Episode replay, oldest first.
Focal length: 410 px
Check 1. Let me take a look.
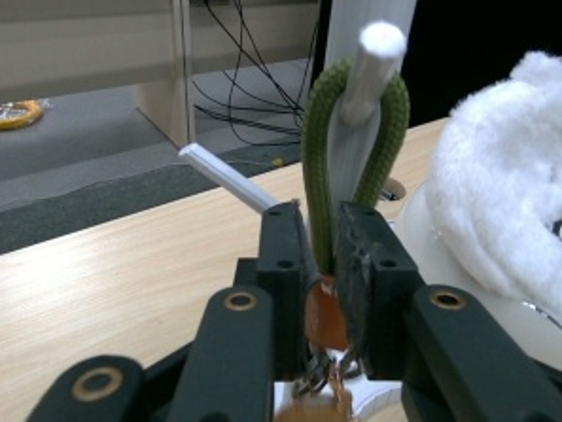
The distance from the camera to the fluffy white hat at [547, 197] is 0.204 meters.
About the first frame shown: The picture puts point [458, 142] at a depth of 0.187 meters.
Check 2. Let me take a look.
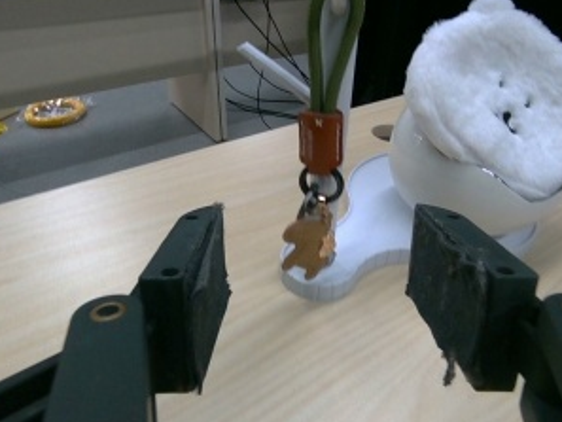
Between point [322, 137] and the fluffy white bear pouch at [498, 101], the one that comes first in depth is point [322, 137].
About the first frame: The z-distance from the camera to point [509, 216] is 0.187 meters.
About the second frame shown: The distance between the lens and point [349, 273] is 0.293 meters.
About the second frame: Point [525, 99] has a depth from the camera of 0.288 meters.
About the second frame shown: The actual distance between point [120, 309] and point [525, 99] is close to 0.313 meters.
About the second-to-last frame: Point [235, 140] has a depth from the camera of 1.786 meters.
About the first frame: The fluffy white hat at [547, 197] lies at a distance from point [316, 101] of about 0.174 meters.
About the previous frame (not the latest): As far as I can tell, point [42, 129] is 1.785 meters from the camera.
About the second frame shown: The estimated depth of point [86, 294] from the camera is 0.290 meters.
